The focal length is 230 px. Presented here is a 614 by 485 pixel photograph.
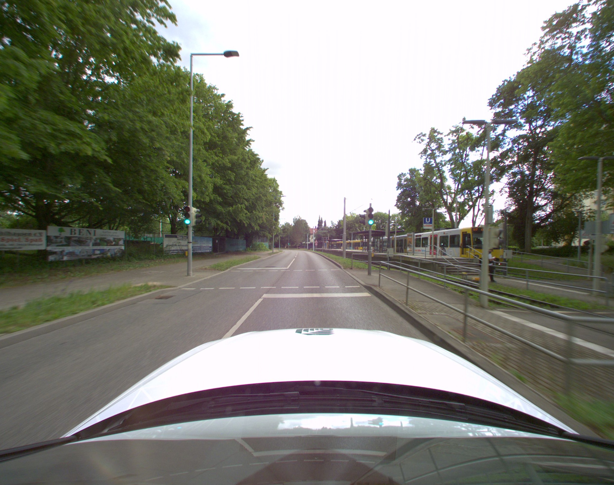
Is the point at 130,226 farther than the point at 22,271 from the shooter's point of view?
Yes

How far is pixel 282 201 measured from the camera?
150ft

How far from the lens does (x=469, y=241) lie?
18.1 metres

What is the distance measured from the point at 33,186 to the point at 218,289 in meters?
5.31

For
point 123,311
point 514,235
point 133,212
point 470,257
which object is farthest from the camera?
point 514,235

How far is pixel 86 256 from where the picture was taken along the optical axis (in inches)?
452

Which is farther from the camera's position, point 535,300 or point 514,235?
point 514,235

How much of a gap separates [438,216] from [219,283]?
39.7 m

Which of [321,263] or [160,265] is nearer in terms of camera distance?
[160,265]

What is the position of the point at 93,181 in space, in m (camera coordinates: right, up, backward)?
(-7.27, 1.98, -7.65)

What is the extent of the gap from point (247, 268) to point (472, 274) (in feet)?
46.9

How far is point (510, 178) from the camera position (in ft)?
85.6

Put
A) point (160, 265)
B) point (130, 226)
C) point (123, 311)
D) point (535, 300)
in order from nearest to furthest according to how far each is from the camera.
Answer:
point (123, 311) → point (535, 300) → point (160, 265) → point (130, 226)

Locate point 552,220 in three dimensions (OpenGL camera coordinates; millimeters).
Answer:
(30410, 2622, -29005)

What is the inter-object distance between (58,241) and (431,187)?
42.1m

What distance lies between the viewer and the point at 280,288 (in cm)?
804

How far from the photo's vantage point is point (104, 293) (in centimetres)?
637

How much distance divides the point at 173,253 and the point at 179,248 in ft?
3.37

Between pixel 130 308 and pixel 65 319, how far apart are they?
50.9 inches

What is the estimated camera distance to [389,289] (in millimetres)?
7856

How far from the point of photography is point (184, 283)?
9.03 meters

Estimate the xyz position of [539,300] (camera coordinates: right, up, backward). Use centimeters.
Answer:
(803, -208, -810)

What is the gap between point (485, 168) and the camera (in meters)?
6.49
